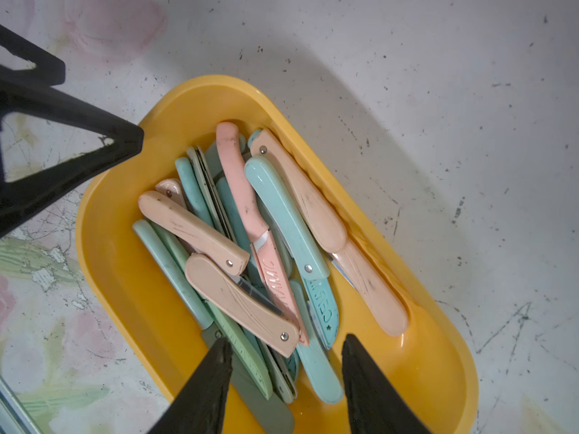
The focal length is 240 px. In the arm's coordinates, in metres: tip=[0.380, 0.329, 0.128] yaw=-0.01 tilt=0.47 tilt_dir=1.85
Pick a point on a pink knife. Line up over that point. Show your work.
Pink knife: at (272, 273)
Where the gripper would land: (301, 280)
Error right in the picture ≈ -0.022 m
Error up in the picture ≈ 0.007 m
Picture right, in the arm's axes = (cos(yaw), sin(yaw)) = (cos(-0.01), sin(-0.01)) = (1.000, -0.010)
Picture up, in the arm's axes = (-sin(yaw), cos(yaw)) = (0.010, 1.000)
Move = error right * picture right + error up * picture up = -0.022 * (1.000, -0.010) + 0.007 * (0.010, 1.000) = (-0.022, 0.007) m
Goal = tip + move = (0.380, 0.329) + (-0.022, 0.007) = (0.358, 0.336) m
Length of the move = sqrt((-0.022)^2 + 0.007^2) = 0.023 m
Lined up already (within 0.02 m)? 0.023 >= 0.02, so no
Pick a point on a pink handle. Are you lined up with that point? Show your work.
Pink handle: at (226, 130)
Where the gripper would land: (301, 280)
Error right in the picture ≈ -0.055 m
Error up in the picture ≈ 0.107 m
Picture right, in the arm's axes = (cos(yaw), sin(yaw)) = (cos(-0.01), sin(-0.01)) = (1.000, -0.010)
Picture up, in the arm's axes = (-sin(yaw), cos(yaw)) = (0.010, 1.000)
Move = error right * picture right + error up * picture up = -0.055 * (1.000, -0.010) + 0.107 * (0.010, 1.000) = (-0.054, 0.108) m
Goal = tip + move = (0.380, 0.329) + (-0.054, 0.108) = (0.326, 0.437) m
Length of the move = sqrt((-0.054)^2 + 0.108^2) = 0.121 m
Lined up (within 0.02 m)? 0.121 >= 0.02, so no
